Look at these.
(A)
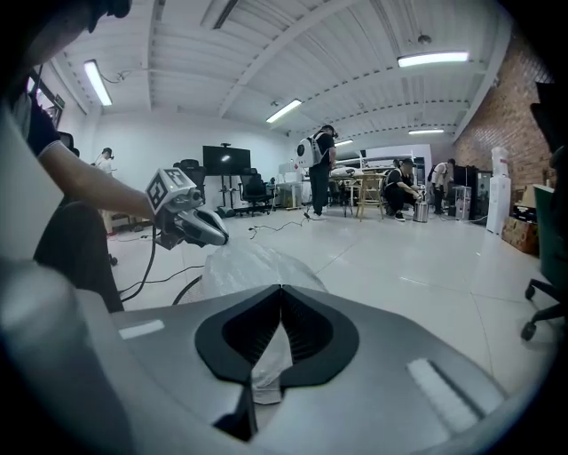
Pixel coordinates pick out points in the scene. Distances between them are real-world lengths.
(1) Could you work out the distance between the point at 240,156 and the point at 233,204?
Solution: About 1.29 metres.
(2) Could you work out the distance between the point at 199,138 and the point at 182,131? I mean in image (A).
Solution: It's about 0.49 metres.
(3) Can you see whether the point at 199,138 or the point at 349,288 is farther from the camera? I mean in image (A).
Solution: It would be the point at 199,138.
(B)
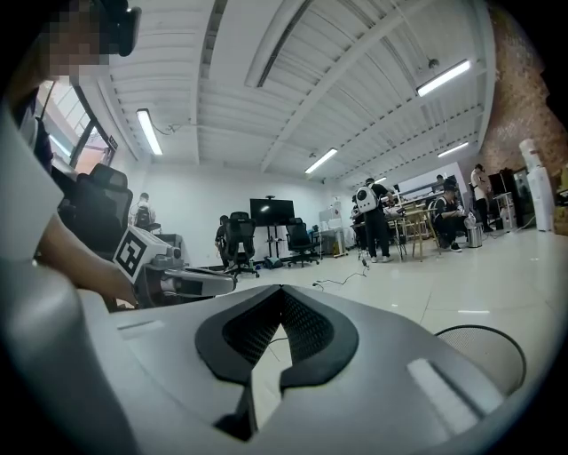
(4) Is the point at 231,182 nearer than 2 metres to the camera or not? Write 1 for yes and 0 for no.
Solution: 0
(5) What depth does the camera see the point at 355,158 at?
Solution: It's about 3.80 metres away.
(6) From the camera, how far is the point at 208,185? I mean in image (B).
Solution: 3.13 metres.
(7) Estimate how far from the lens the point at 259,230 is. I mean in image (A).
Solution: About 1.70 metres.
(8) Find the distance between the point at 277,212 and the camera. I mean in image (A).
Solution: The point at 277,212 sits about 3.21 metres away.
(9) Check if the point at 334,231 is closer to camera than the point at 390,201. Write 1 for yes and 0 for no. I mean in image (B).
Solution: 0
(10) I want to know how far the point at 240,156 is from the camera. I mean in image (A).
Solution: About 3.19 metres.
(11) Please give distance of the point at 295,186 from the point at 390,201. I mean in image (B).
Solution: Close to 3.02 metres.
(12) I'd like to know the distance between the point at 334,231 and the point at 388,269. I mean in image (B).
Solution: Roughly 2.53 metres in a straight line.
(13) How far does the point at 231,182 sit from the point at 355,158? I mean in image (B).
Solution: ~3.89 metres
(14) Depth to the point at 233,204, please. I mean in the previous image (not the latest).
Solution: It's roughly 3.51 metres from the lens.
